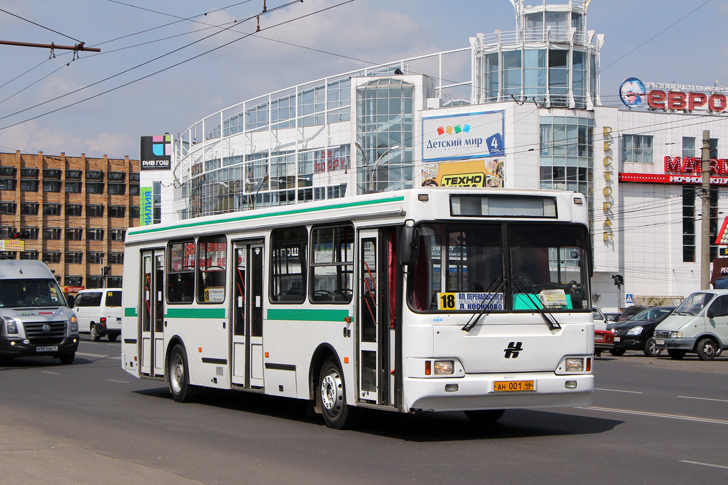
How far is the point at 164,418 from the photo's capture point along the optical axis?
1230 centimetres

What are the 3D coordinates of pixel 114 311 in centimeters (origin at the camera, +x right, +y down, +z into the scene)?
(-1027, 287, 3603)

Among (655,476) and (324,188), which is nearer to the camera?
(655,476)

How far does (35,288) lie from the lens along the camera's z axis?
23.3 meters

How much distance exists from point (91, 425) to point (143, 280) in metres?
4.66

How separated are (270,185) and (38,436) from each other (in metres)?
65.9

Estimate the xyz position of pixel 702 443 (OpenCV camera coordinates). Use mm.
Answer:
(3697, 2198, 9547)

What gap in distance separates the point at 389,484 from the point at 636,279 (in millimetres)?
63587

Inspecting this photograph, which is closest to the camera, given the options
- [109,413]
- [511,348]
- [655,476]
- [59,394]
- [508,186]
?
[655,476]

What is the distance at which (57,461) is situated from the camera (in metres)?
8.66

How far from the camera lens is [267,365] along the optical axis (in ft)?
40.0

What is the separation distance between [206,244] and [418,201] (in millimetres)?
5240

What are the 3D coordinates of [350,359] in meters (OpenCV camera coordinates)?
(-0.16, 1.40, 10.44)

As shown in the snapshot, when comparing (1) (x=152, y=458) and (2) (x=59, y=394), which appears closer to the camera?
(1) (x=152, y=458)

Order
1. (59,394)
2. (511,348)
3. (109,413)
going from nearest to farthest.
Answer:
(511,348) < (109,413) < (59,394)

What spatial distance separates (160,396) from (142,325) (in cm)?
132

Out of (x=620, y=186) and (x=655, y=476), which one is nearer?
(x=655, y=476)

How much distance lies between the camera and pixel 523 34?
65.0 meters

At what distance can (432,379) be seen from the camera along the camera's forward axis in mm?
9422

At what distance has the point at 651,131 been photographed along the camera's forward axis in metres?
68.7

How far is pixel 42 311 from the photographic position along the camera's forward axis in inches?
886

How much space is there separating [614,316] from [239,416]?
89.7 feet

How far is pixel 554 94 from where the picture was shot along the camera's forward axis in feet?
212
